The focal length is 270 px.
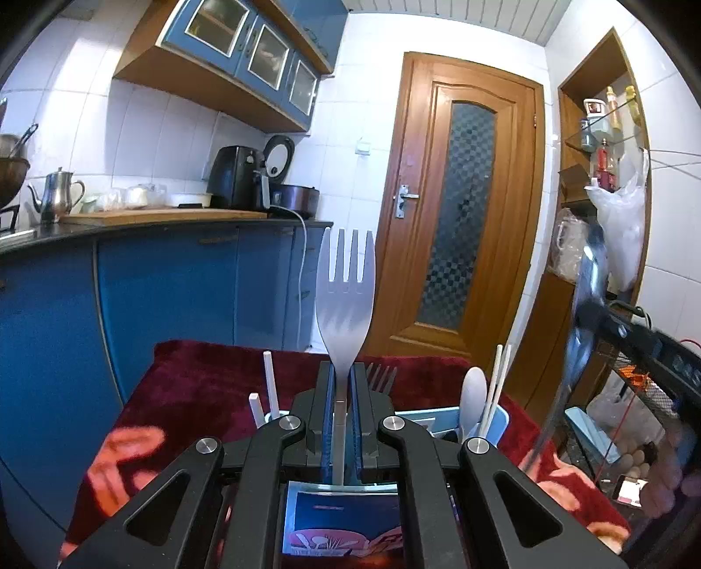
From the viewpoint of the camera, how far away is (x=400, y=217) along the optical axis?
1351 millimetres

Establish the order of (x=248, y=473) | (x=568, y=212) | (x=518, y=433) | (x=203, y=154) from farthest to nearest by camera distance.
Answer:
(x=203, y=154)
(x=568, y=212)
(x=518, y=433)
(x=248, y=473)

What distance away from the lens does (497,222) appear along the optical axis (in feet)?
4.03

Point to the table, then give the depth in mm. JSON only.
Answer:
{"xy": [210, 384], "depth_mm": 323}

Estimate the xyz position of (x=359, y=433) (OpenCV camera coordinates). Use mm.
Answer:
(4, 41, 76)

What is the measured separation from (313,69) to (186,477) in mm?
1745

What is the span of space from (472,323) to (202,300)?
132.8 centimetres

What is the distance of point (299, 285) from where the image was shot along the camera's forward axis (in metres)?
1.32

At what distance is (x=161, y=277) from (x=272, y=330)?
66.7 centimetres

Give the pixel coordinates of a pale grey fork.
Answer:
(346,302)

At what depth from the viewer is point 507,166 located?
44.38 inches

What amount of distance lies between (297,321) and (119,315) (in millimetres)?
1020

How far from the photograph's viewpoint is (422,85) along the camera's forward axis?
3.649 feet

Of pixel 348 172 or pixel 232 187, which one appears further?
pixel 348 172

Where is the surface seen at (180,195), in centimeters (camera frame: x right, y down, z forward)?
(-57.4, -36.3, 76.8)

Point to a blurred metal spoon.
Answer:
(589, 280)

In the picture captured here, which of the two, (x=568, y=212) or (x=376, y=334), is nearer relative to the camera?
(x=568, y=212)

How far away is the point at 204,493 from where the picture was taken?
0.05 metres

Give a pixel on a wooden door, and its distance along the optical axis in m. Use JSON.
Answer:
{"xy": [460, 209], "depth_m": 1.268}

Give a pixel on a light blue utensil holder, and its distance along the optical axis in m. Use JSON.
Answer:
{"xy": [497, 420], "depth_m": 0.194}

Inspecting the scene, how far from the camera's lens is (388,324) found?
151.1cm

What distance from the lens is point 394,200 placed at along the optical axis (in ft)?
4.40
